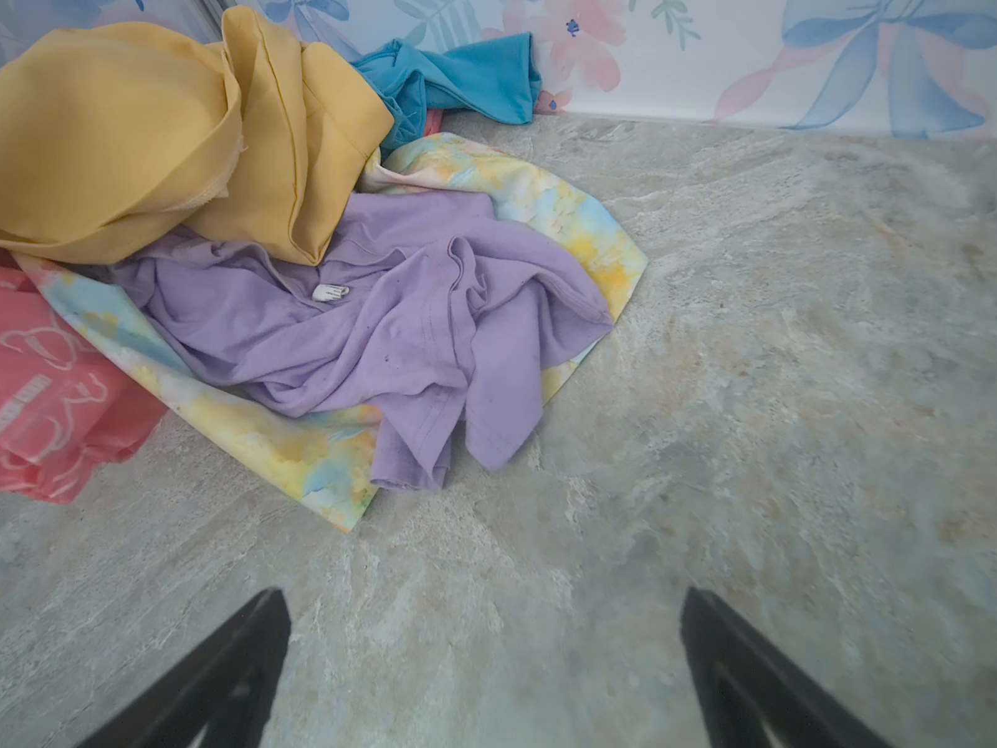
<question>If the end effector travels 200 mm straight along where it's pointed, does it stop short of the cloth at (128, 123)? Write 1 for yes and 0 for no.</question>
<answer>1</answer>
<question>Based on the wrist camera, what up or down move of the end effector aligns it with the cloth at (128, 123), in millimeters? Tell me briefly.</question>
<answer>I'd say 103 mm up.</answer>
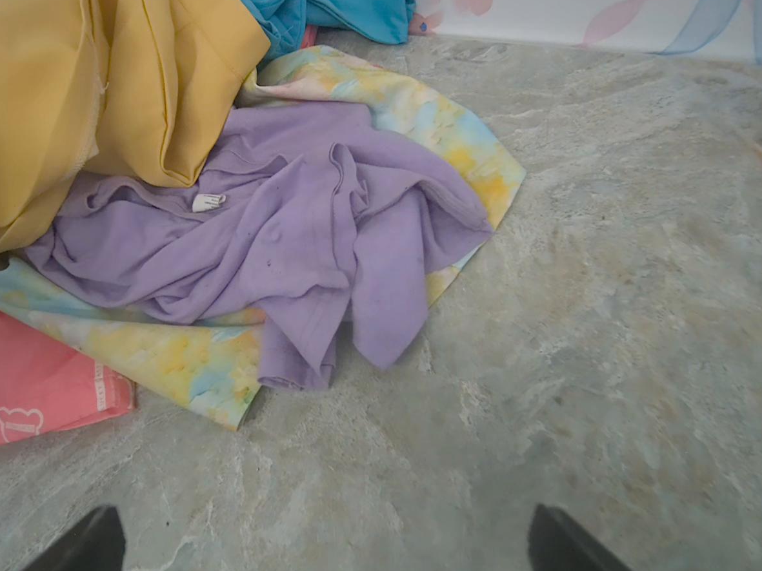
<question>If the end effector travels 500 mm straight along where it's pointed, does it stop short of the cloth at (85, 44)? Write 1 for yes and 0 for no.</question>
<answer>0</answer>
<question>Based on the wrist camera, what up or down move of the end effector aligns it with the cloth at (85, 44), in millimeters? Tell me briefly.</question>
<answer>I'd say 92 mm up.</answer>
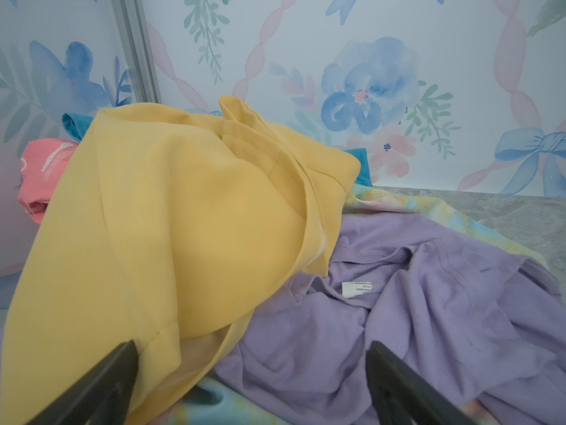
<question>If the end effector travels 180 mm straight along where it's pointed, does it stop short of the cloth at (460, 306)? Write 1 for yes and 0 for no.</question>
<answer>0</answer>
